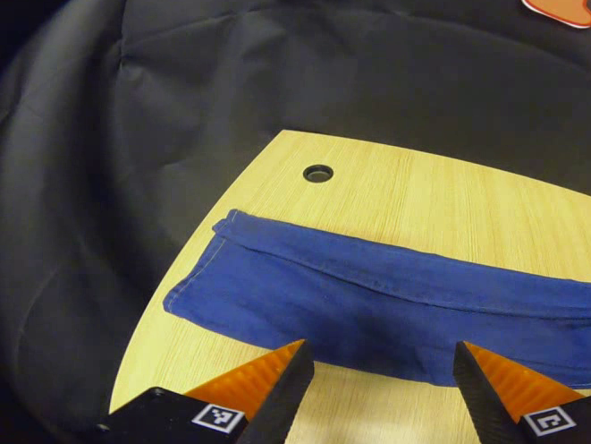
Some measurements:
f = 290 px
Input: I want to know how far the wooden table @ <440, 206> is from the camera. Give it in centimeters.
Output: Approx. 45.0 cm
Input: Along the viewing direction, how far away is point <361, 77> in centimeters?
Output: Approx. 45.6 cm
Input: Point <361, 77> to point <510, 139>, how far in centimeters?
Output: Approx. 31.6 cm
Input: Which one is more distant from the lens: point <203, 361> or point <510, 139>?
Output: Point <510, 139>
